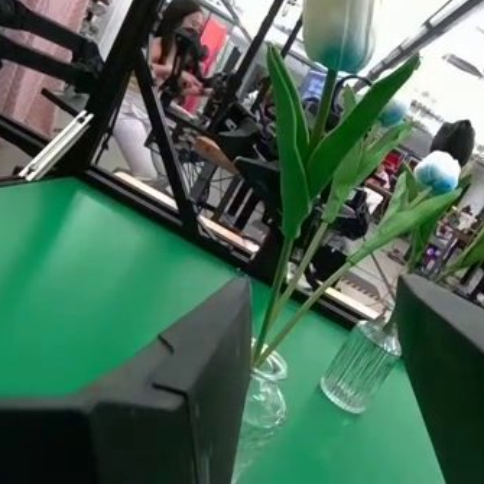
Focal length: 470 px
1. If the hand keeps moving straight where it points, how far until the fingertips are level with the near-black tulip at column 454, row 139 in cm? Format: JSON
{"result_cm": 34.9}
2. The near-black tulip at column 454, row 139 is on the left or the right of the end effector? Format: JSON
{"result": "right"}
